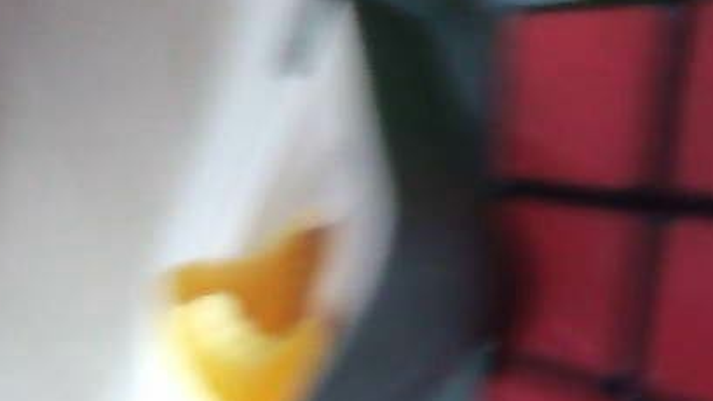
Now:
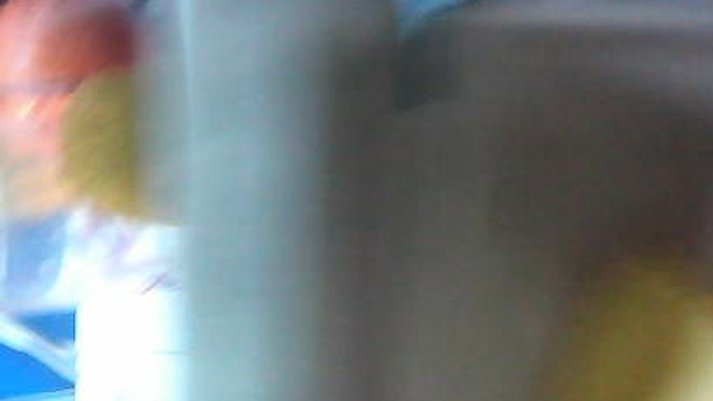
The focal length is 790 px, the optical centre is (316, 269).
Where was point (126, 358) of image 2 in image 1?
out of view
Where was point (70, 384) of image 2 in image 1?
out of view
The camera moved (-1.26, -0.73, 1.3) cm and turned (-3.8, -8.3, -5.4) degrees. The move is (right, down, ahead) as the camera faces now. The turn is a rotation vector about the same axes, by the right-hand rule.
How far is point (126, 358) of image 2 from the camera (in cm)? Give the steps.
In image 1: out of view, so can't triangulate
Estimated depth ≈ 47.3 cm
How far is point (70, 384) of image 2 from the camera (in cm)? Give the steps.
In image 1: out of view, so can't triangulate
Estimated depth ≈ 59.5 cm
